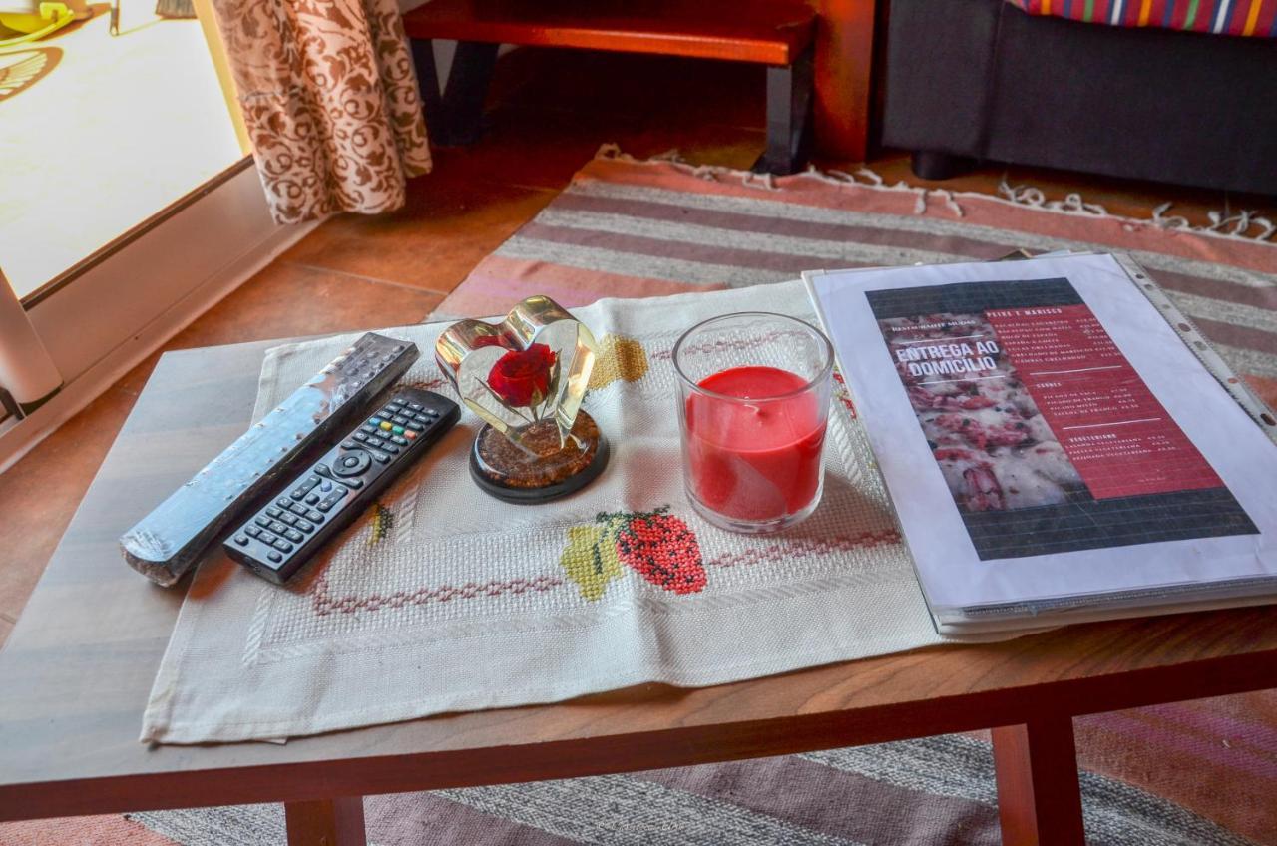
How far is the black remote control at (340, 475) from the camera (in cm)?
64.0
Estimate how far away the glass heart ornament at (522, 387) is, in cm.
65.5
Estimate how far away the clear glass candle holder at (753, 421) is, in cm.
59.1
